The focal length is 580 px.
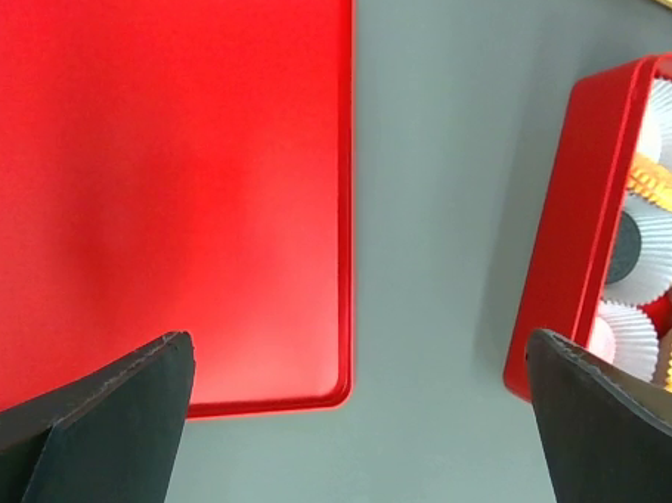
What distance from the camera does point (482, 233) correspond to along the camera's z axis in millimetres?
336

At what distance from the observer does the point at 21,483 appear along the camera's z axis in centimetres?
7.6

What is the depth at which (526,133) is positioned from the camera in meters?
0.339

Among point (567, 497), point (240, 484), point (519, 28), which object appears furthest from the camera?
point (519, 28)

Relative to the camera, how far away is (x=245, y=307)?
307 millimetres

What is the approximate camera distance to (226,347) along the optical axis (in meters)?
0.306

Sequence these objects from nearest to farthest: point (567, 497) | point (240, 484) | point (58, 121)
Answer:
point (567, 497) → point (58, 121) → point (240, 484)

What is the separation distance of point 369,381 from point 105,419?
23.8 cm

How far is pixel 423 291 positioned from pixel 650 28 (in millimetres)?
219

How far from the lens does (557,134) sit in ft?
1.128

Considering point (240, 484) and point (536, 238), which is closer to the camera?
point (240, 484)

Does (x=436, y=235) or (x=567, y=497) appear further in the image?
(x=436, y=235)

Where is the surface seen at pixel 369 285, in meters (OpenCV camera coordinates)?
(0.019, 0.019, 0.323)

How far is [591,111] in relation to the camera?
0.320 metres

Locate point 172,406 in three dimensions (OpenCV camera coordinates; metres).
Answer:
(-0.038, 0.036, 0.133)

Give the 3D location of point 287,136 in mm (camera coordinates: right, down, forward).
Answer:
(-25, -60, 307)

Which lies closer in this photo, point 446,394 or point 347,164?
point 347,164

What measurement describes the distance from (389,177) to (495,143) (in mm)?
68

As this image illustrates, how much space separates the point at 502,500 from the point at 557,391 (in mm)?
266

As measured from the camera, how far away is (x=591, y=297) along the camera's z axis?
0.291 m

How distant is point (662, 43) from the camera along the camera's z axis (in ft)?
1.170

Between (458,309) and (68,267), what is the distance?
0.691 feet

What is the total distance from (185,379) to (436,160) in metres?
0.223
